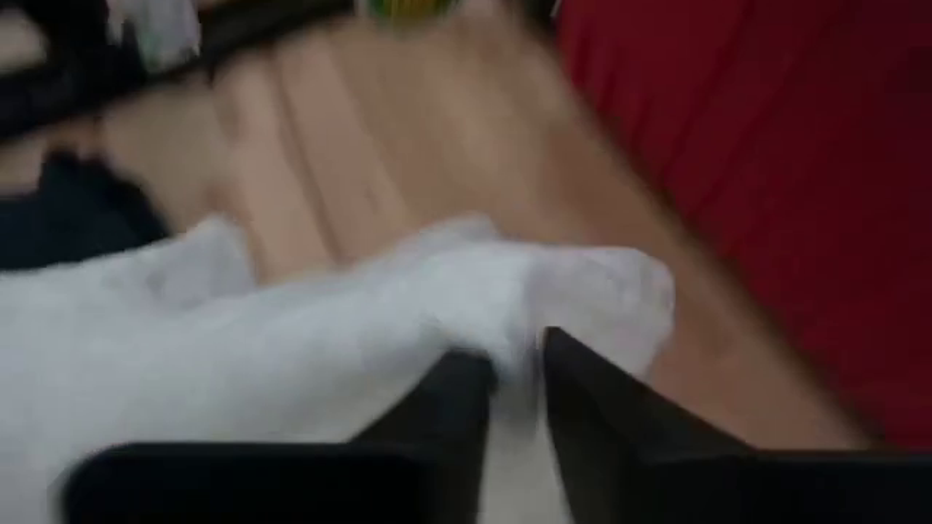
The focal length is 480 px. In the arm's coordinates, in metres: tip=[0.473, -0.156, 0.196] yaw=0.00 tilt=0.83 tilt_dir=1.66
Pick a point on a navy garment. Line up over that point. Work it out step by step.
Navy garment: pixel (85, 217)
Where the gripper would land: (516, 446)
Error right in the image ~ -0.306 m
Error up in the image ~ 0.151 m
Image right, in the arm's axes = (cos(yaw), sin(yaw)) = (cos(0.00), sin(0.00)) = (1.000, 0.000)
Image up, in the arm's axes = (-sin(yaw), cos(yaw)) = (0.000, 1.000)
Move = error right * image right + error up * image up = -0.306 * (1.000, 0.000) + 0.151 * (0.000, 1.000) = (-0.306, 0.151) m
Target = tip + move = (0.473, -0.156) + (-0.306, 0.151) = (0.167, -0.005) m
Distance to move = sqrt((-0.306)**2 + 0.151**2) = 0.341 m
Lined up already (within 0.02 m)? 0.341 >= 0.02, so no
